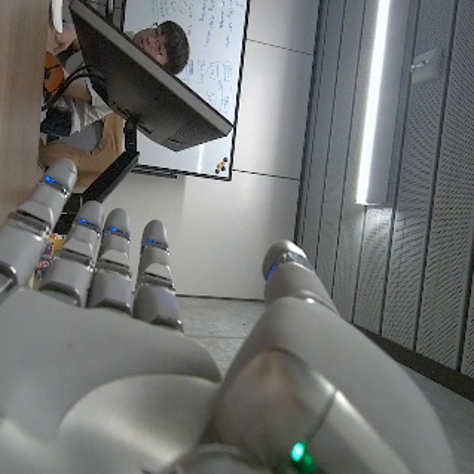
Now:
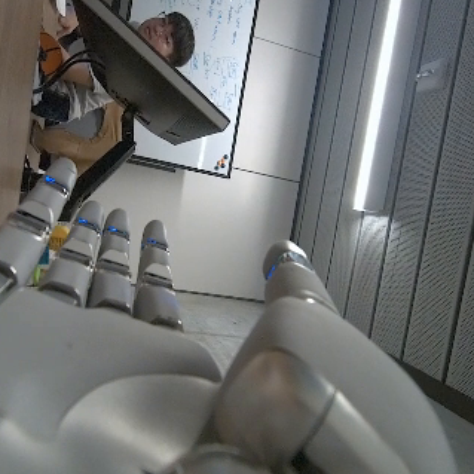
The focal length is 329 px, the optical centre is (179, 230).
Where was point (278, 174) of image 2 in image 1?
[278, 173]
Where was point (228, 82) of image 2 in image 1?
[223, 85]
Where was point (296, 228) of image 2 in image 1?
[299, 227]
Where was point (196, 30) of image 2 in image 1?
[190, 37]
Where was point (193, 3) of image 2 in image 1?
[185, 11]
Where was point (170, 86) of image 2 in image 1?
[172, 96]
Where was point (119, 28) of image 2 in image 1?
[118, 41]
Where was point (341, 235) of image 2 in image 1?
[344, 233]
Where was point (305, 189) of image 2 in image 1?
[306, 188]
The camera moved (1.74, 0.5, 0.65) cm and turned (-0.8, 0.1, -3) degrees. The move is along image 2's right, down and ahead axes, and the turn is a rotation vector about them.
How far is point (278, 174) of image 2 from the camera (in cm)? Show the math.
In image 1: (278, 173)
Lens distortion: small
Corrected for the turn = (278, 173) rotated by (0.8, -0.1, 3) degrees = (281, 174)
Parallax in x = 281 - 278 = 3 px, too small to triangulate
Estimated depth ≈ 243.0 cm
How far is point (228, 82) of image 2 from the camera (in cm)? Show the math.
In image 1: (223, 85)
Lens distortion: small, but non-square pixels can throw off triangulation
Estimated depth ≈ 209.0 cm
